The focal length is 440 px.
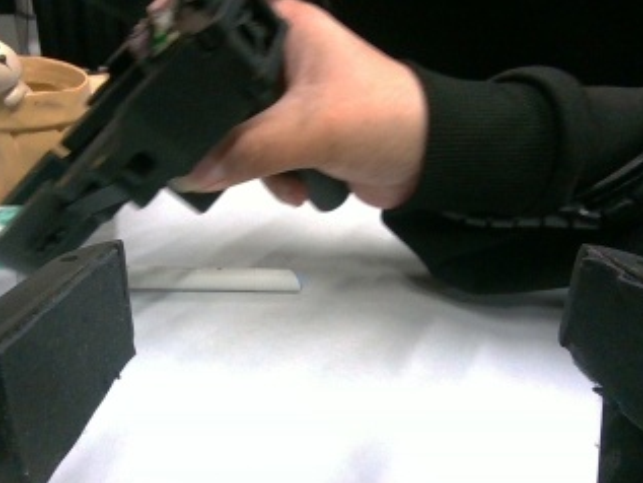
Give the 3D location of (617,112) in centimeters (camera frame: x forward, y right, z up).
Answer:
(21.2, 14.0, 6.1)

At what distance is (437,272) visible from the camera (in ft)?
0.858

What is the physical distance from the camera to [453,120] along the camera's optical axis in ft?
0.595

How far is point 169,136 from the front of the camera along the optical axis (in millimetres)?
138

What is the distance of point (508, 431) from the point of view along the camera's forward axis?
0.683 feet

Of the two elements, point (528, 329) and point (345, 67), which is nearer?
point (345, 67)

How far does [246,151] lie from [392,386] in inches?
5.25

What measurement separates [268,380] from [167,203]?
160mm

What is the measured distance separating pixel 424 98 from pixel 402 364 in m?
0.131

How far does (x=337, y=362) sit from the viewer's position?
221mm

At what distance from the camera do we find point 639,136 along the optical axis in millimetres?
214

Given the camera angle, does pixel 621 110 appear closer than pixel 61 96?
Yes

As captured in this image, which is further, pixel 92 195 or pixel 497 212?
pixel 497 212

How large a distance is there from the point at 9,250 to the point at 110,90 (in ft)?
0.245

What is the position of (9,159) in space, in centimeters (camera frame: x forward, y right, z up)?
(22.8, -16.7, 4.4)

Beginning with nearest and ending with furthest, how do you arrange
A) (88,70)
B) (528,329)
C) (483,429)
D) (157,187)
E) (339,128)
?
(157,187)
(339,128)
(483,429)
(528,329)
(88,70)

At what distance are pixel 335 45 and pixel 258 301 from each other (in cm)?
13.8

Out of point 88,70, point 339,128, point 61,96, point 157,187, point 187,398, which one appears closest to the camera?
point 157,187

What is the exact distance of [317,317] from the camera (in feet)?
0.801

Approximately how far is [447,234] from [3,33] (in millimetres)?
1816

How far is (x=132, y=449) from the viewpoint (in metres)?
0.163

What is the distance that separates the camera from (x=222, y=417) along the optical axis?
0.599 ft

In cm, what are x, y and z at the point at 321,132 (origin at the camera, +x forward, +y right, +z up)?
(16.4, 0.0, 4.0)
